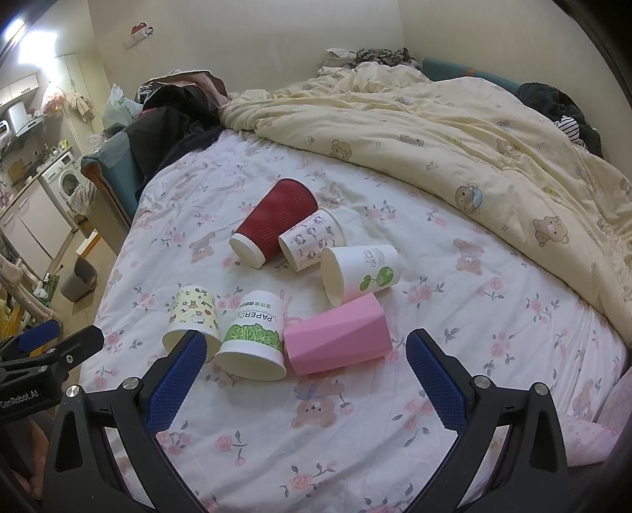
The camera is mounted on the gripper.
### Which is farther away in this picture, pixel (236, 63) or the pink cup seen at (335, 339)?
pixel (236, 63)

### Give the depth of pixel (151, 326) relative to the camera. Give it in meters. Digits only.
0.298

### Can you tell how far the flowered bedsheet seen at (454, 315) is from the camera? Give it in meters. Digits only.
0.243

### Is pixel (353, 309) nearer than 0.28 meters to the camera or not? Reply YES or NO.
YES

